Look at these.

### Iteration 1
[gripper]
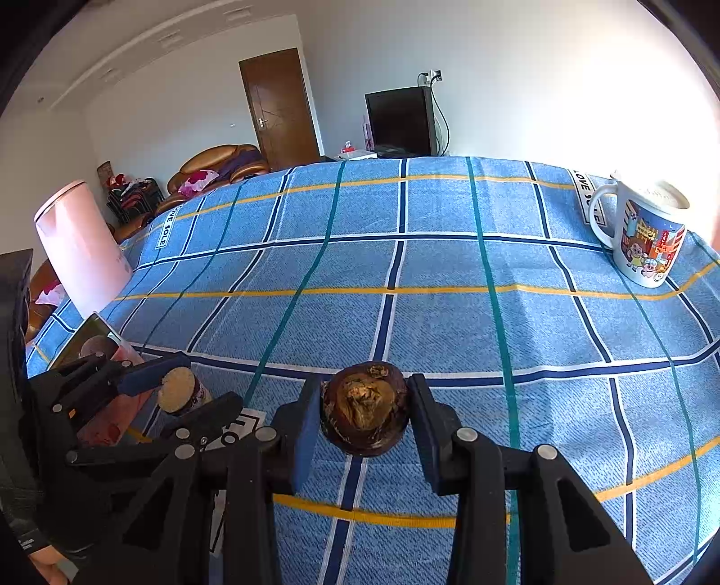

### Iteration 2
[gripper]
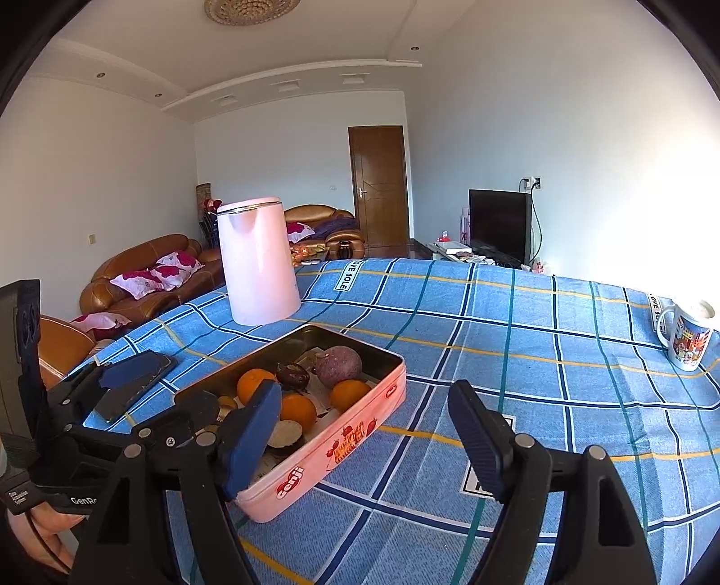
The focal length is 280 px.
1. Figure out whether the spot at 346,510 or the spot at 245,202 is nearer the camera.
The spot at 346,510.
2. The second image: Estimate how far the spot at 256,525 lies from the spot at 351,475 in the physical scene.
~0.087 meters.
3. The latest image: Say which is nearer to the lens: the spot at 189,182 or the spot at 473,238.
The spot at 473,238.
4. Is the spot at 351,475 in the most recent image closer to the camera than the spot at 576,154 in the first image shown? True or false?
True.
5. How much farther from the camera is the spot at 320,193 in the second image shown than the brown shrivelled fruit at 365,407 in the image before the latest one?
3.860 meters.
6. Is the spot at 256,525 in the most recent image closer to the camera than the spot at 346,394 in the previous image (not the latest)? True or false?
False.
